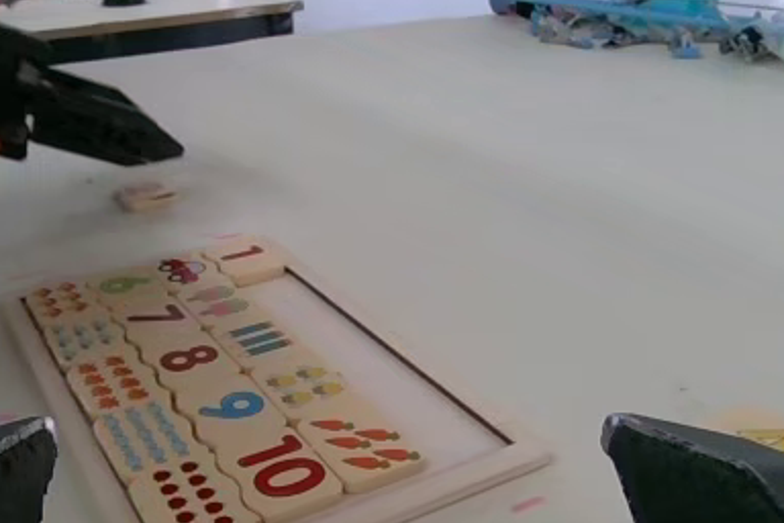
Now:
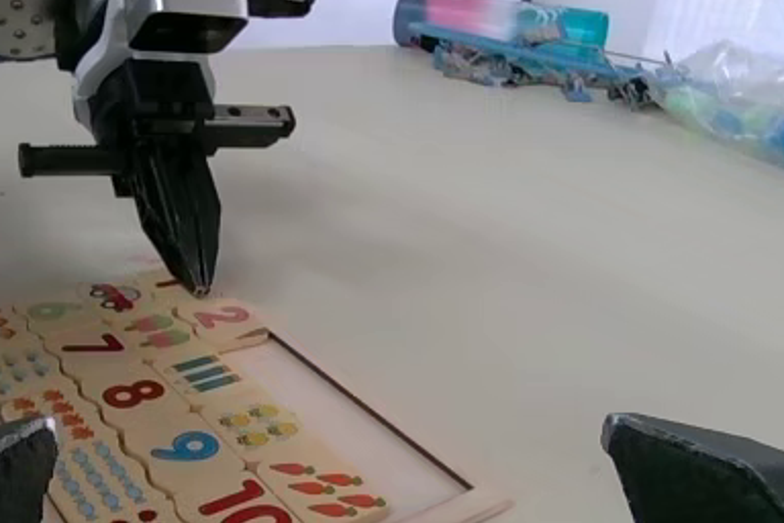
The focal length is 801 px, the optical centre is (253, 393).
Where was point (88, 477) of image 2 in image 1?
[139, 432]
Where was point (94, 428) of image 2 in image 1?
[149, 389]
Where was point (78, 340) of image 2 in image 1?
[143, 310]
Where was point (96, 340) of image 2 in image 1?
[160, 310]
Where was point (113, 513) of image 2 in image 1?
[157, 465]
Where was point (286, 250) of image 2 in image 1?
[354, 221]
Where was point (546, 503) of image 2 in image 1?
[590, 458]
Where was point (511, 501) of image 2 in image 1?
[553, 456]
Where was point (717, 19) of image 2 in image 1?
out of view
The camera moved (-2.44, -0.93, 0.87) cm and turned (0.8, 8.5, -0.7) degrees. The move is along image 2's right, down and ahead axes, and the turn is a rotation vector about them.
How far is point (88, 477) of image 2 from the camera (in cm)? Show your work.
In image 1: (139, 432)
Lens distortion: small
Corrected for the turn = (139, 432) rotated by (-0.8, -8.5, 0.7) degrees = (14, 443)
Parallax in x = 14 - 88 = -74 px
Pixels from centre = 14 - 253 = -239 px
Depth = (focal length * move right - pixels from centre * move ahead) / parallax = (801 * (-2.44) - (-239) * 0.87) / (-74) = (-1954.44 - (-207.93)) / (-74) = -1746.51 / (-74) = 23.6 cm
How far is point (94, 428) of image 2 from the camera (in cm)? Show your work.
In image 1: (149, 389)
Lens distortion: small
Corrected for the turn = (149, 389) rotated by (-0.8, -8.5, 0.7) degrees = (25, 398)
Parallax in x = 25 - 94 = -69 px
Pixels from centre = 25 - 253 = -228 px
Depth = (focal length * move right - pixels from centre * move ahead) / parallax = (801 * (-2.44) - (-228) * 0.87) / (-69) = (-1954.44 - (-198.36)) / (-69) = -1756.08 / (-69) = 25.5 cm
